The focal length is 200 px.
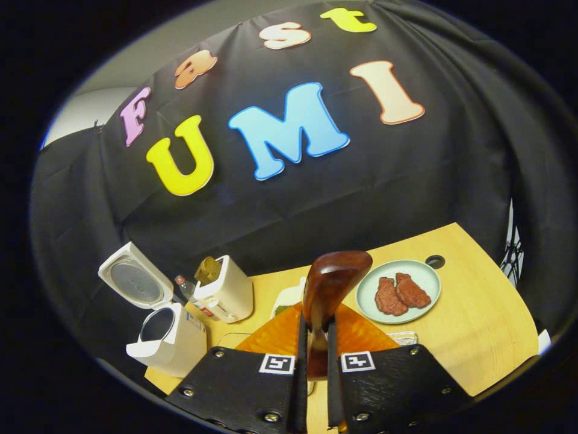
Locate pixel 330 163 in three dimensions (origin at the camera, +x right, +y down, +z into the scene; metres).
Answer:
(0.132, -0.199, 0.593)

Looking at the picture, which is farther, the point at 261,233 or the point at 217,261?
the point at 261,233

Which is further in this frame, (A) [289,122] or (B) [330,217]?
(B) [330,217]

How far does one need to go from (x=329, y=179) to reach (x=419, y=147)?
0.34m

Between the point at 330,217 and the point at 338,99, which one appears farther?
the point at 330,217

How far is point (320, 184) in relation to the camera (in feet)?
2.06

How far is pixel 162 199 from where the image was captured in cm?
72.0

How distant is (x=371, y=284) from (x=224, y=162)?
2.103ft

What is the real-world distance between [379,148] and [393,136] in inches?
2.74

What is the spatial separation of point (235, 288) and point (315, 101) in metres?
0.71

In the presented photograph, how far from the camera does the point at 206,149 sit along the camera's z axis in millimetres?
627

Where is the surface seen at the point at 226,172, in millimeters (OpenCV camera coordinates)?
(-232, -181, 660)

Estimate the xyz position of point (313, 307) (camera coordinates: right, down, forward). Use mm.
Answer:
(11, 53, 90)

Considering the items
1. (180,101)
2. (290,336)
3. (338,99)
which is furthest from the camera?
(180,101)

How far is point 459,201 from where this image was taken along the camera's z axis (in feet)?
1.59

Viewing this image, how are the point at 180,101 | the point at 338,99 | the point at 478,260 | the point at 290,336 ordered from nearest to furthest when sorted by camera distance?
1. the point at 290,336
2. the point at 478,260
3. the point at 338,99
4. the point at 180,101

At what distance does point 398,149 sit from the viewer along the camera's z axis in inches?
20.26

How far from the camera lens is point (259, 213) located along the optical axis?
705 millimetres

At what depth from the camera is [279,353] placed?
6.9 cm

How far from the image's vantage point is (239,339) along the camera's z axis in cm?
45.3

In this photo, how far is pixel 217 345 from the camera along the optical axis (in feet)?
1.49

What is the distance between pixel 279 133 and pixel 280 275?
560mm

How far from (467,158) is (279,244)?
798mm
